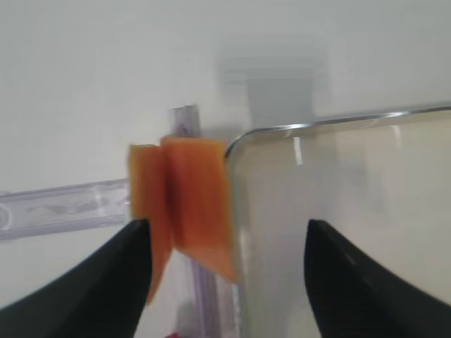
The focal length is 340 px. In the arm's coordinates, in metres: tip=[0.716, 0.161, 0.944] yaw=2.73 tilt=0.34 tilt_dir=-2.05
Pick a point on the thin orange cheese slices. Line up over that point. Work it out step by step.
Thin orange cheese slices: at (187, 212)
Where the gripper would land: (224, 199)
Error right in the image ≈ -0.022 m
Error up in the image ≈ -0.014 m
Image right, in the arm's axes = (cos(yaw), sin(yaw)) = (cos(2.73), sin(2.73)) = (-0.916, 0.400)
Image up, in the arm's axes = (-sin(yaw), cos(yaw)) = (-0.400, -0.916)
Move = error right × image right + error up × image up = -0.022 × (-0.916, 0.400) + (-0.014) × (-0.400, -0.916) = (0.026, 0.004) m
Goal = tip + move = (0.716, 0.161) + (0.026, 0.004) = (0.742, 0.165) m
Distance to move = √(0.026² + 0.004²) = 0.026 m
Lined up before the move (within 0.02 m)? 0.026 ≥ 0.02, so no
